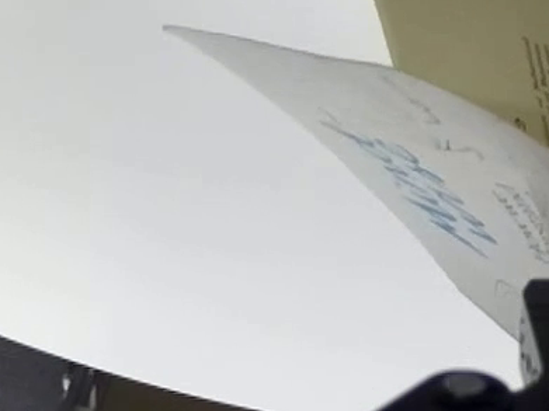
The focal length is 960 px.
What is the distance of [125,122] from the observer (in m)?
0.58

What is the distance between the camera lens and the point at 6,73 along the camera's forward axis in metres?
0.56

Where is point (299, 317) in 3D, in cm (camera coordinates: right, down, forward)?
(2.1, 8.4, 72.7)

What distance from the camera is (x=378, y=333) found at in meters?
0.72

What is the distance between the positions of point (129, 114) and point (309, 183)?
112 millimetres

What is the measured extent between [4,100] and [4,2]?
0.08 meters

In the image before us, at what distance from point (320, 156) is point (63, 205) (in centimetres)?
19.3

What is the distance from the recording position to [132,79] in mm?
542

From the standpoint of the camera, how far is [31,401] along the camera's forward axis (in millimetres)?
3107

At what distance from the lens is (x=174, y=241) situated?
0.67 metres

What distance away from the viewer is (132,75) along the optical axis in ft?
1.77

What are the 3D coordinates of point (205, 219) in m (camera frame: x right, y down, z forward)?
(-0.043, 0.009, 0.643)

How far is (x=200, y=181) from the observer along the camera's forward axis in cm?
60.9

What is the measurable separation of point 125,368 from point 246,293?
19.5 centimetres

